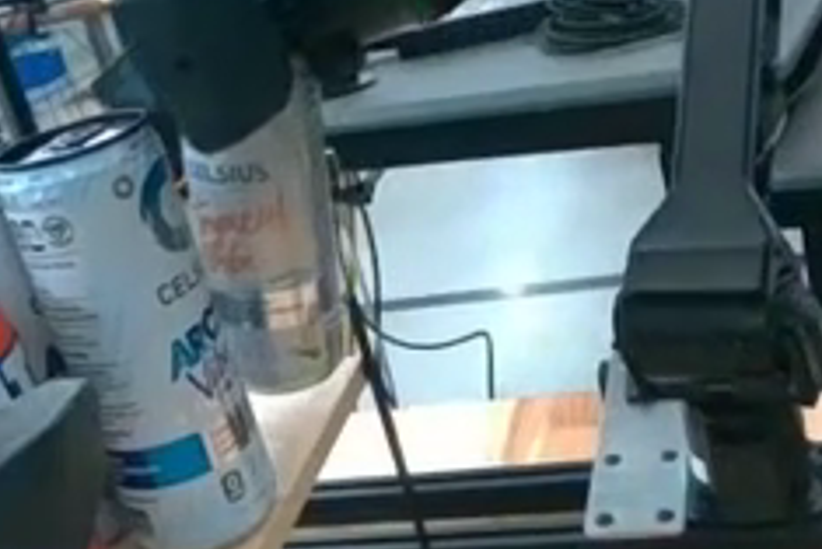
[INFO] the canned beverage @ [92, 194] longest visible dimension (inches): 6.2
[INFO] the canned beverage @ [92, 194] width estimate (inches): 2.0
